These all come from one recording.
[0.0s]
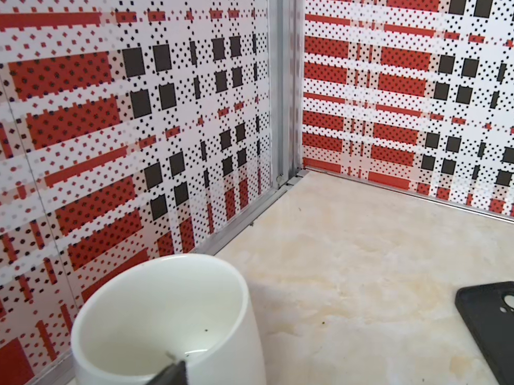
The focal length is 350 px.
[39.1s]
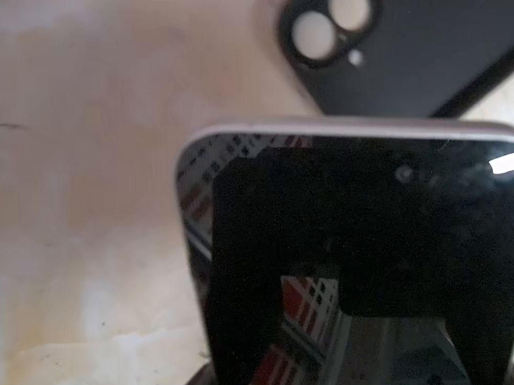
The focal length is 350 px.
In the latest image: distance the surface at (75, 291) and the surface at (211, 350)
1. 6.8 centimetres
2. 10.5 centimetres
2. 10.5 centimetres
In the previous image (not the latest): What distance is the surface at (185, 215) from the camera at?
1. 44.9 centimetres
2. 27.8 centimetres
1. 44.9 centimetres
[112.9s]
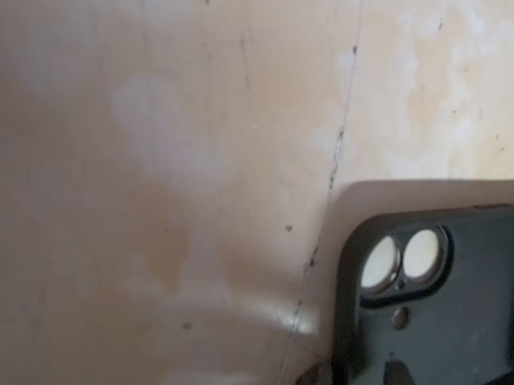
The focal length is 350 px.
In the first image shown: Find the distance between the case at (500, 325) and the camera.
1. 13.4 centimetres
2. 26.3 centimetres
2. 26.3 centimetres
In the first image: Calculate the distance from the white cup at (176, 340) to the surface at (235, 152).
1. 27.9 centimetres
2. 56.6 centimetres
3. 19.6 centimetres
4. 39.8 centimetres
1. 27.9 centimetres
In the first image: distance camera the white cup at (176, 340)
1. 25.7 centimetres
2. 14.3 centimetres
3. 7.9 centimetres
1. 25.7 centimetres
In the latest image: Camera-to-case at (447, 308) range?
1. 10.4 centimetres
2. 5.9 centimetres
1. 10.4 centimetres
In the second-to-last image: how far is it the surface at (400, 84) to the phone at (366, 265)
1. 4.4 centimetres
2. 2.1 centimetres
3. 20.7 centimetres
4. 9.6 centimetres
4. 9.6 centimetres
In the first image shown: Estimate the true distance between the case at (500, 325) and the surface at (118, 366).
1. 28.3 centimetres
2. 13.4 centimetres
1. 28.3 centimetres
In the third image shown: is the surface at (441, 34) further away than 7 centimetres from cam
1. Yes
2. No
1. Yes
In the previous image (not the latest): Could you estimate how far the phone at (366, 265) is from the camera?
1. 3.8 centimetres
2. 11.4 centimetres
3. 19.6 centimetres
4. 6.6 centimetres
4. 6.6 centimetres
